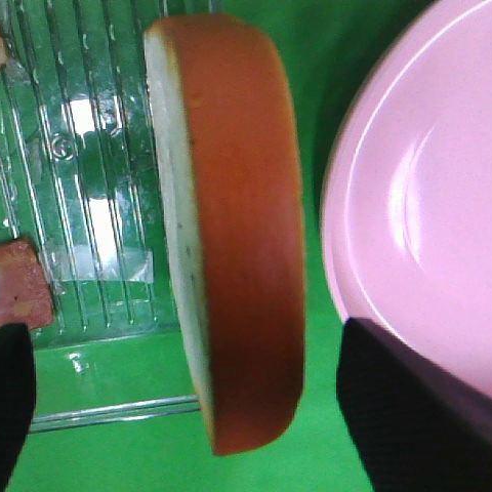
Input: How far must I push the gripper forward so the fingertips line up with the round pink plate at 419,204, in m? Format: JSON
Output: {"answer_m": 0.108}
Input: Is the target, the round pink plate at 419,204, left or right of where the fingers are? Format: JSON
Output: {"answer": "right"}
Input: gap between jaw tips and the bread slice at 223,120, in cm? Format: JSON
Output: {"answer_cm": 6.2}
